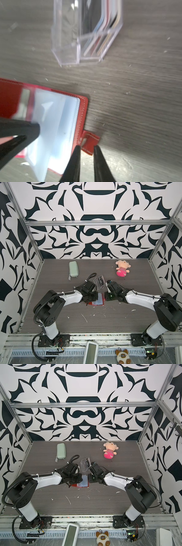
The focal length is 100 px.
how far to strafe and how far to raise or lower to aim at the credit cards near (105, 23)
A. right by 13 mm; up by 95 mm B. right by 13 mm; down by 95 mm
A.
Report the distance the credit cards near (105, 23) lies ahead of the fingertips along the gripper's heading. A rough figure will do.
20 mm.
